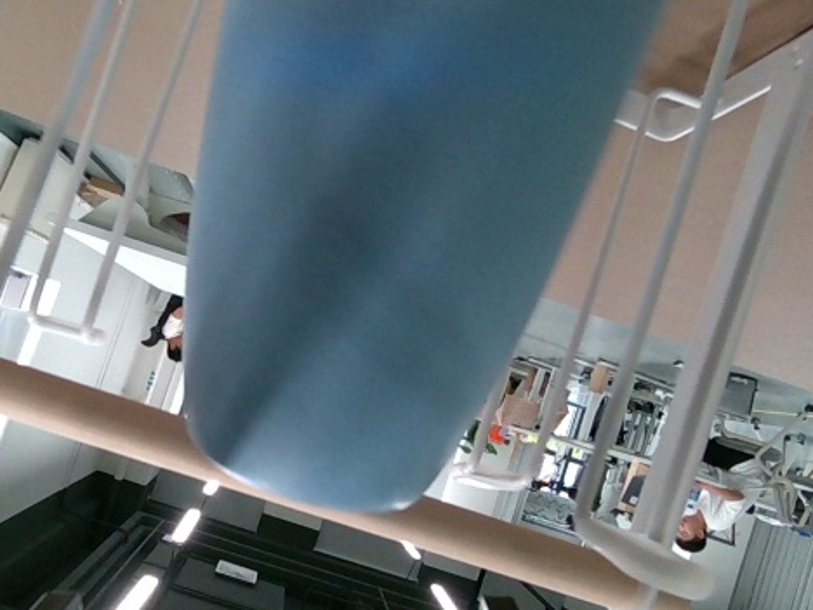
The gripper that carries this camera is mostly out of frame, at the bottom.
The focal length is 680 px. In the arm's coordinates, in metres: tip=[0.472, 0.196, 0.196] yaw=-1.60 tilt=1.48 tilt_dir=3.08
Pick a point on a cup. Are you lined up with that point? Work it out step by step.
Cup: at (409, 207)
Spot straight below the gripper: above the picture
Error right in the picture ≈ -0.004 m
Error up in the picture ≈ 0.053 m (as if seen from straight overhead; perspective puts the point's pixel below the landing spot)
Picture right, in the arm's axes = (cos(yaw), sin(yaw)) = (cos(-1.60), sin(-1.60)) = (-0.029, -1.000)
Picture up, in the arm's axes = (-sin(yaw), cos(yaw)) = (1.000, -0.029)
Move = error right × picture right + error up × picture up = -0.004 × (-0.029, -1.000) + 0.053 × (1.000, -0.029) = (0.053, 0.002) m
New position = tip + move = (0.472, 0.196) + (0.053, 0.002) = (0.525, 0.198) m
Distance to move = √(0.053² + 0.002²) = 0.053 m
Lined up (within 0.02 m)? 0.053 ≥ 0.02, so no
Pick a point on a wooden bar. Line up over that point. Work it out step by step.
Wooden bar: at (26, 384)
Spot straight below the gripper: above the picture
Error right in the picture ≈ -0.075 m
Error up in the picture ≈ 0.004 m
Picture right, in the arm's axes = (cos(yaw), sin(yaw)) = (cos(-1.60), sin(-1.60)) = (-0.029, -1.000)
Picture up, in the arm's axes = (-sin(yaw), cos(yaw)) = (1.000, -0.029)
Move = error right × picture right + error up × picture up = -0.075 × (-0.029, -1.000) + 0.004 × (1.000, -0.029) = (0.006, 0.075) m
New position = tip + move = (0.472, 0.196) + (0.006, 0.075) = (0.478, 0.271) m
Distance to move = √(0.006² + 0.075²) = 0.075 m
Lined up already (within 0.02 m)? 0.075 ≥ 0.02, so no
